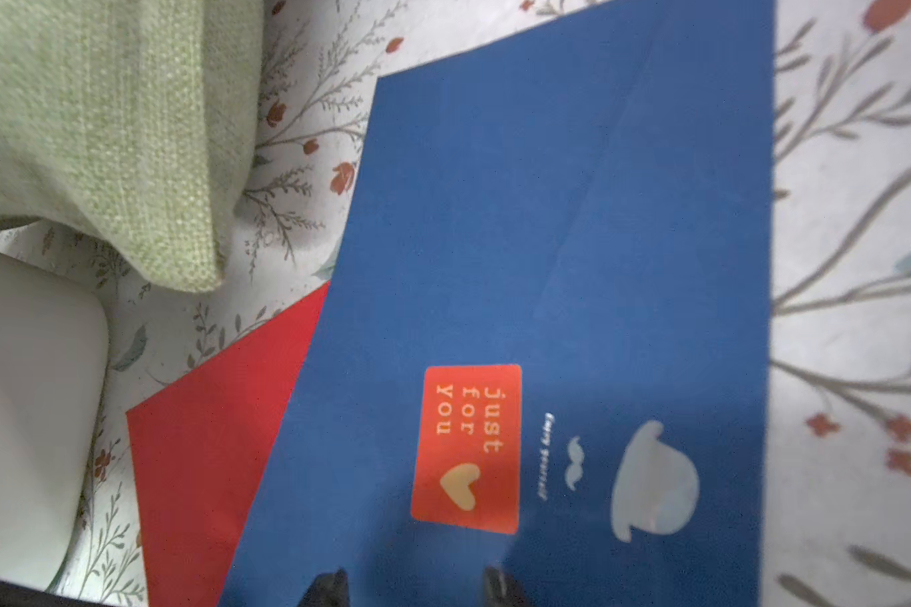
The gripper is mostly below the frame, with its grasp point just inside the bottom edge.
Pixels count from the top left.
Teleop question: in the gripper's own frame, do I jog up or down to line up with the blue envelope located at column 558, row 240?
Up.
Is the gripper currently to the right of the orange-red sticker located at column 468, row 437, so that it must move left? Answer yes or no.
No.
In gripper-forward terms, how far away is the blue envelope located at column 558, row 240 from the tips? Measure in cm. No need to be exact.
5 centimetres.
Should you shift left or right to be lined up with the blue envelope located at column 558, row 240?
Right.
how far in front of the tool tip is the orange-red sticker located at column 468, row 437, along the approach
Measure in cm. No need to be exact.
3 centimetres.
